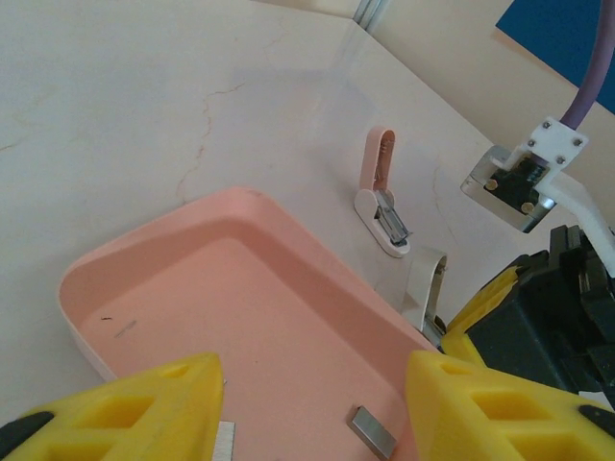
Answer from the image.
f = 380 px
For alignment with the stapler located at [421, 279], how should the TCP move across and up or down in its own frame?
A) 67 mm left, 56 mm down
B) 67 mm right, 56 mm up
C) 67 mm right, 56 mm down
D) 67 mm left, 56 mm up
C)
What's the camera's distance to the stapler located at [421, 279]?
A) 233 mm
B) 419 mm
A)
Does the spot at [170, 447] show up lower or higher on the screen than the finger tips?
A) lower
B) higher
A)
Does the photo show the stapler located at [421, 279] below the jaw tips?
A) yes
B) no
B)
